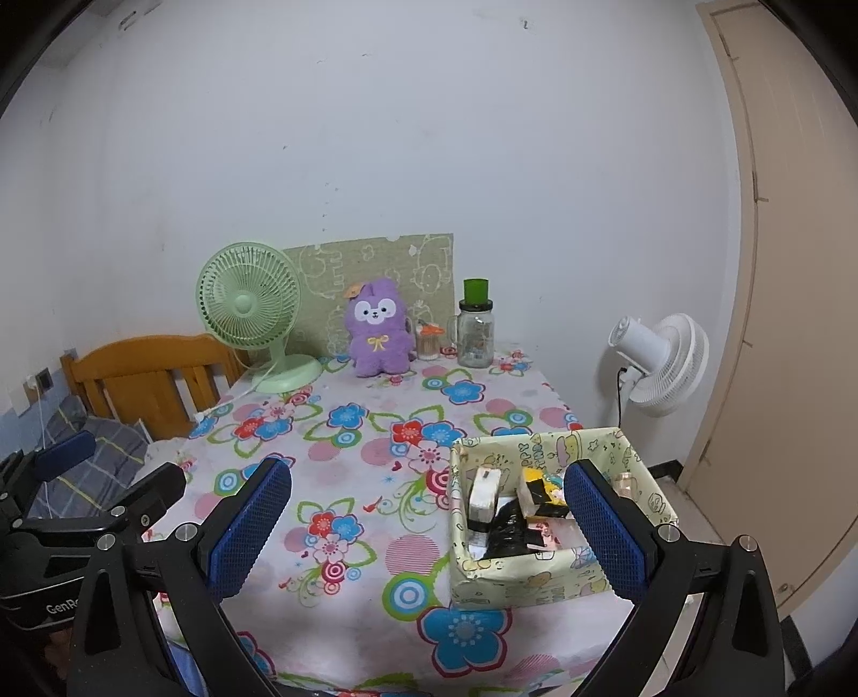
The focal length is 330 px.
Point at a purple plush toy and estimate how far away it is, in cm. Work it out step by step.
Position in the image: (379, 347)
Endpoints: (352, 336), (405, 322)
Apparent span = sqrt((405 - 352)^2 + (336 - 322)^2) = 55 px
True span: about 12.0 cm
Depth = focal length * true span / apparent span = 330 * 12.0 / 55 = 72.0 cm
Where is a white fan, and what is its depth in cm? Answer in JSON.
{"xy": [668, 356], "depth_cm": 66.5}
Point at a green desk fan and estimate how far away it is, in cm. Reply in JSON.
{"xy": [248, 291], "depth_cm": 52.8}
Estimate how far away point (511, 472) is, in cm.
34.6
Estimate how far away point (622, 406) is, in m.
0.781
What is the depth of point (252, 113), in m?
0.546
